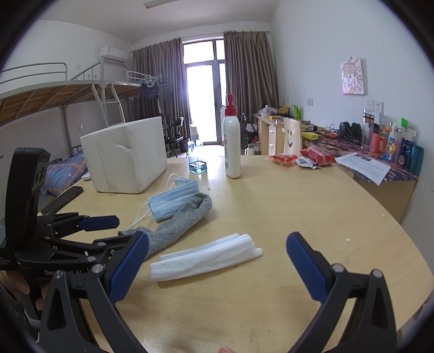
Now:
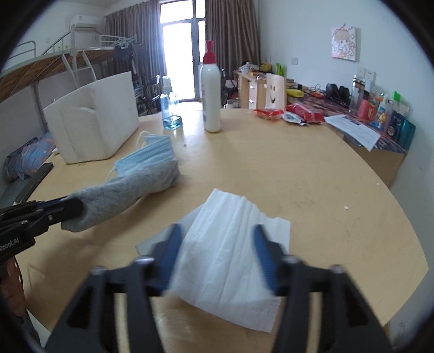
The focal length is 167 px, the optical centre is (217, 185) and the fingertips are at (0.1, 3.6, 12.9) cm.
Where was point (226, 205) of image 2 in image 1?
[242, 242]
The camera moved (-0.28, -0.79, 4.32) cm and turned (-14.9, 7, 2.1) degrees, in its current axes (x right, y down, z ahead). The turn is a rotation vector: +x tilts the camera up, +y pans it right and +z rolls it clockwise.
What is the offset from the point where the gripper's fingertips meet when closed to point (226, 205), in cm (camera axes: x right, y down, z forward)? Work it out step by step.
In image 1: (242, 242)
Lens distortion: too large to triangulate
Depth by eye: about 17.1 cm
Right of the camera = (x - centre x) * depth / focal length = (226 - 217) * 17.1 / 167 = 0.9 cm
Down from the camera = (y - centre y) * depth / focal length = (205 - 185) * 17.1 / 167 = 2.0 cm
From the fingertips = (right, down, depth) - fingertips = (0.9, 2.0, 17.1) - (0.1, 3.6, 12.9) = (0.8, -1.6, 4.2) cm
Would closing now pinch that exact spot? no
